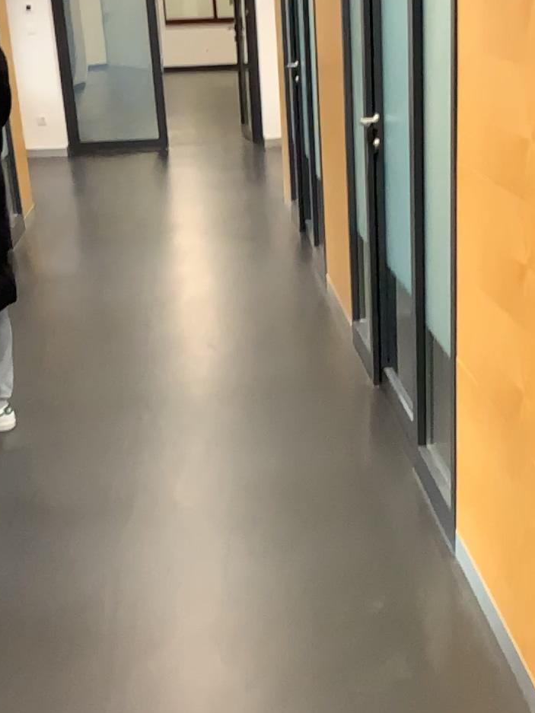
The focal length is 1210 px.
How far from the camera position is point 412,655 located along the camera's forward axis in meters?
2.78

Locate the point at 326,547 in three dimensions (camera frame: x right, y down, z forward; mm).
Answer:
(165, 536, 3373)

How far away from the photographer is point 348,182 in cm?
488

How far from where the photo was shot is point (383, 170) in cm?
434

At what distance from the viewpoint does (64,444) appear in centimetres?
430

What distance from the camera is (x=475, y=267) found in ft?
9.22

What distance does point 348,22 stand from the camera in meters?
4.70

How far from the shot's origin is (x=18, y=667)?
2860 millimetres

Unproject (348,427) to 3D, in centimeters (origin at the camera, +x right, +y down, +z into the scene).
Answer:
(29, 25, 428)

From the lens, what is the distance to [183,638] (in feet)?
9.61

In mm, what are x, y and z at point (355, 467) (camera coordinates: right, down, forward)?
(285, 362, 3932)

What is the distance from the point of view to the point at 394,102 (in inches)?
163
